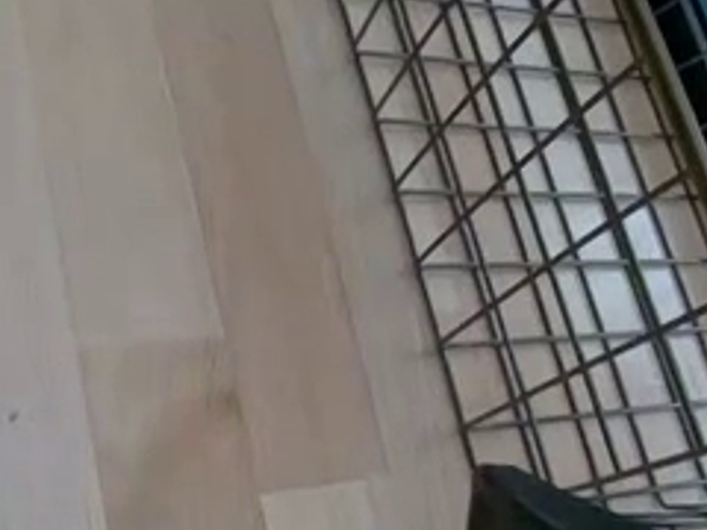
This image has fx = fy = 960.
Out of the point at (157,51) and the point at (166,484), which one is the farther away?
the point at (157,51)

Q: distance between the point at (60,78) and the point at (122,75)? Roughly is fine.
22 millimeters

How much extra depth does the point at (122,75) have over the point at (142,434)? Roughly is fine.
49 millimeters

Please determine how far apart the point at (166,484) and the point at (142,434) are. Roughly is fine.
15 millimeters

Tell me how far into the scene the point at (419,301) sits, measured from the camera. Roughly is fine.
335 millimeters

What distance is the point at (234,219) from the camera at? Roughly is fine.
307 millimeters

